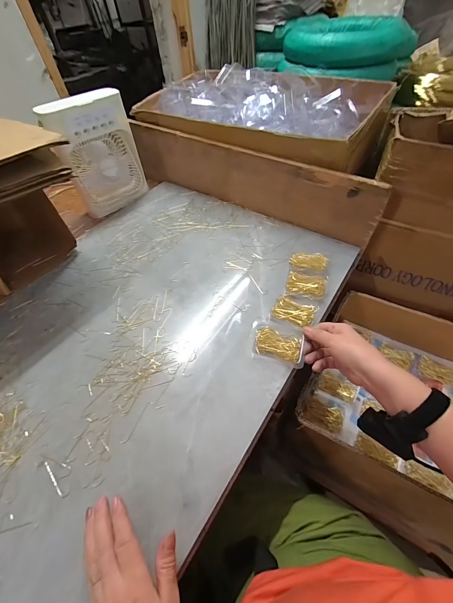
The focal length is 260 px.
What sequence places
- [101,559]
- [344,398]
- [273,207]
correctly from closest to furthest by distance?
[101,559]
[344,398]
[273,207]

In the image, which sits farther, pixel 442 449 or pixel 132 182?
pixel 132 182

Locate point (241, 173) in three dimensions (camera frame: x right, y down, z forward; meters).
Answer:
(0.036, -0.313, 0.645)

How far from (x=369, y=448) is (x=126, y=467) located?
0.423 m

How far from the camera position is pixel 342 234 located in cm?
61.2

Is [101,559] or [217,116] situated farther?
[217,116]

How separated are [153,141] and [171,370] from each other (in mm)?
657

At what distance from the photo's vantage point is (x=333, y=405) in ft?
1.808

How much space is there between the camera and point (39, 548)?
0.307 m

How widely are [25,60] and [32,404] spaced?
97.4 cm

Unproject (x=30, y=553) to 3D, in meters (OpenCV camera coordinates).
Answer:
(-0.227, 0.291, 0.304)

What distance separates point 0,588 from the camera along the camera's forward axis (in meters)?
0.290

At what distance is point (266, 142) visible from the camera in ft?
1.899

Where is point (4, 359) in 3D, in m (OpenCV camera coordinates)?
(-0.394, 0.103, 0.469)

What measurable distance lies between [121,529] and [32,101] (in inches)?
44.36

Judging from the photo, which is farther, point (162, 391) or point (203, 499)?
point (162, 391)

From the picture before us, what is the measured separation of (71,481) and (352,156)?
0.757 meters

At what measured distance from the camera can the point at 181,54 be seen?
1.241m

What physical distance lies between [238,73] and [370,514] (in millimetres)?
1240

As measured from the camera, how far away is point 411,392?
1.050 feet

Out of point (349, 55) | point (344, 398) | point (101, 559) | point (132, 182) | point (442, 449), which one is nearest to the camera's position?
point (101, 559)

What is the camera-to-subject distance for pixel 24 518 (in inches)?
12.94

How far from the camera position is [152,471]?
1.146ft
